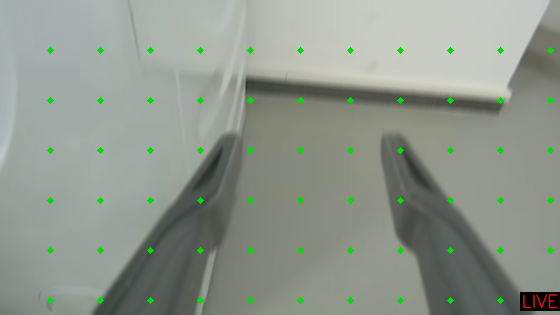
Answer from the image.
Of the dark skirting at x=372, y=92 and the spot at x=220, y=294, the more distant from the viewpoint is the dark skirting at x=372, y=92.
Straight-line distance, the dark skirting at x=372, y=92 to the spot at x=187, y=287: 34.7 in.
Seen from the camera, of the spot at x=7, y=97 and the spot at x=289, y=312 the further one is the spot at x=289, y=312.
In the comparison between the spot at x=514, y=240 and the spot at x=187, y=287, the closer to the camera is the spot at x=187, y=287.
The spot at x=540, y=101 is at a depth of 37.8 in.
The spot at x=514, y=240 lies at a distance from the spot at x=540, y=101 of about 22.4 in.
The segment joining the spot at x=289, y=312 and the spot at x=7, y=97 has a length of 17.2 in.
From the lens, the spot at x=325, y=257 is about 23.4 in away.
